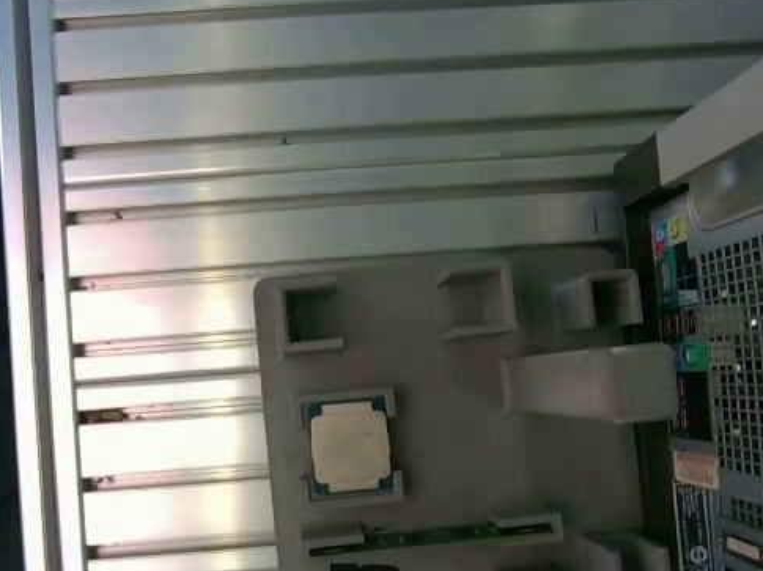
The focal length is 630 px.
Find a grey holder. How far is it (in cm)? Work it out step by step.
Position in the image: (598, 298)
Edge pixels: (556, 303), (639, 296)
Span in pixels = √((639 - 556)² + (303 - 296)²) = 83 px
True span ≈ 4.3 cm
Distance = focal length · true span / span in pixels = 630 · 4.3 / 83 = 32.6 cm
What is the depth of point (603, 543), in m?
0.348
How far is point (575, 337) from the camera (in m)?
0.369
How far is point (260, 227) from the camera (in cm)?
37.3
